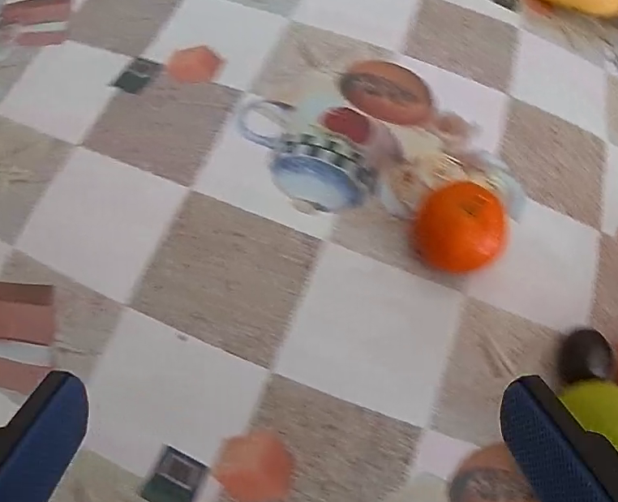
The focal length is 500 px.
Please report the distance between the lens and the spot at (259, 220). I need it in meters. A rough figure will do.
0.22 m
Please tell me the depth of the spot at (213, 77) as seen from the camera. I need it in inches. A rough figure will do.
10 in
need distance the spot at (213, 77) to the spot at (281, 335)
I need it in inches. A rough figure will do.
6 in
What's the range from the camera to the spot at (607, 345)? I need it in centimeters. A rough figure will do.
19 cm
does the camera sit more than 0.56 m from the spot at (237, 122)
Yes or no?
no
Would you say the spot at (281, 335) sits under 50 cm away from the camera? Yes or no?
yes
